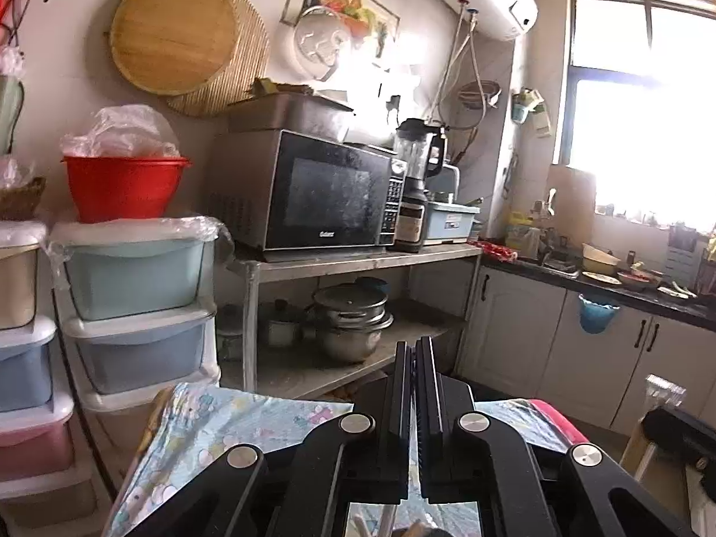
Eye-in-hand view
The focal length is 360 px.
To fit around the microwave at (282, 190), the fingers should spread 25.7 cm.
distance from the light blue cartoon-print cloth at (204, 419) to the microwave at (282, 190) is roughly 47.1 cm
